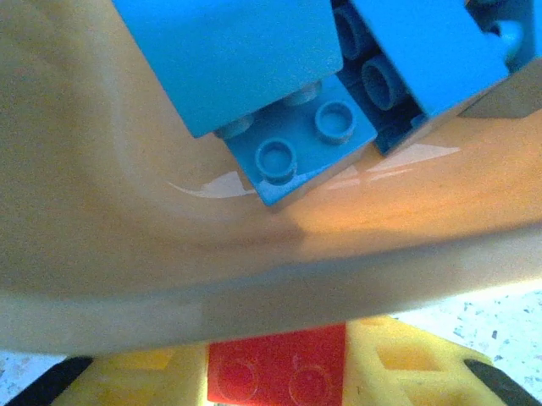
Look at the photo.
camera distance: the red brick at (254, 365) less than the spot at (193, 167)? Yes.
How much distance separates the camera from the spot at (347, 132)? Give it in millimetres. About 72 millimetres.
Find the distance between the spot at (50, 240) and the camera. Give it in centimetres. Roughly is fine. About 6 centimetres.
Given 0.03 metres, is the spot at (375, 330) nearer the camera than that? No.
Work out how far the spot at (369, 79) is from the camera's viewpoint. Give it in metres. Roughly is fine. About 0.08 metres.
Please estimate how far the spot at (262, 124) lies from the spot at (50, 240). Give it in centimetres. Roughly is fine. About 5 centimetres.
